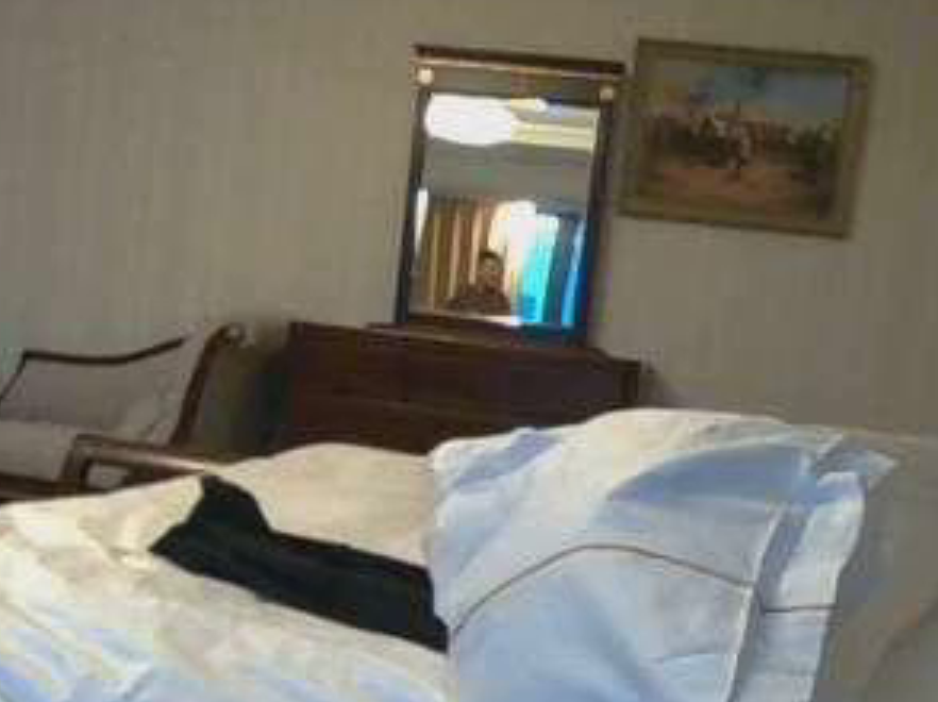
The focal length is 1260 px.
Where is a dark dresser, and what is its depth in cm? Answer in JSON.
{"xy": [387, 387], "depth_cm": 404.6}
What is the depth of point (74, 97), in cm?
458.6
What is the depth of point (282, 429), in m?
4.129
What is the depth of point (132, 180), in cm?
458.8
